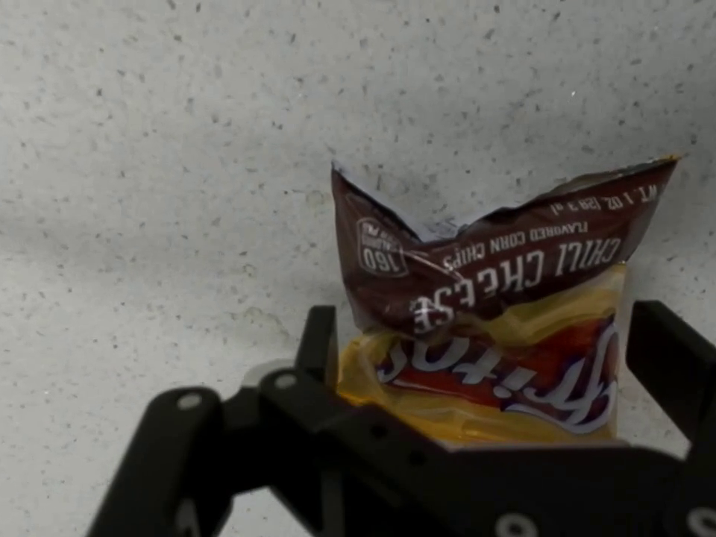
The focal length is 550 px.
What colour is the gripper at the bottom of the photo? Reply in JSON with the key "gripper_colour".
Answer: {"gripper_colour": "black"}
How far from the camera would you say the packet @ [486, 372] is in millimetres? A rough figure will do. Number only.
Answer: 177
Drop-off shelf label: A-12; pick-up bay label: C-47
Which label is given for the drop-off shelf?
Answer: The drop-off shelf label is A-12.
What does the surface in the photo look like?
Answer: It is a pale grey or off-white surface with small dark speckles.
Work out how far the surface at [688, 123] is from the camera's viewpoint. (in millimetres) A rough figure will do. Number only.
Answer: 176
What's the camera's distance to the surface at [268, 380] in millimetres? A rough figure will do. Number only.
Answer: 117
Please determine whether the surface at [142, 327] is closer to the camera than the surface at [489, 63].
Answer: No.
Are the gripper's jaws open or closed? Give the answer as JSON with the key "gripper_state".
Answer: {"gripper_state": "open"}
